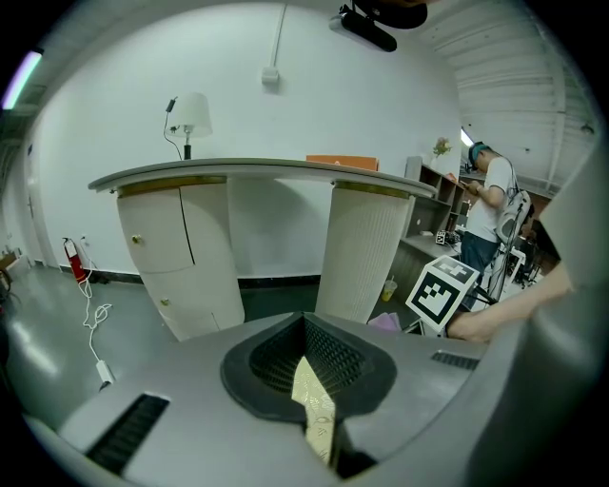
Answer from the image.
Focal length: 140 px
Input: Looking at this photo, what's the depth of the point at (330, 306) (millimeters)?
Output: 589 millimeters.
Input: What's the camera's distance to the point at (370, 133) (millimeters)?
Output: 734 millimeters.
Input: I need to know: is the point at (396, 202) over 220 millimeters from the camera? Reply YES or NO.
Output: YES.
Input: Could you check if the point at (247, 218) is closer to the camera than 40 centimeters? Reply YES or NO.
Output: NO.
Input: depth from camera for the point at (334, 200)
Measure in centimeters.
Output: 48.6 centimeters.
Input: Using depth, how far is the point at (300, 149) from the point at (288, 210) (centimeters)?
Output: 35.4 centimeters.
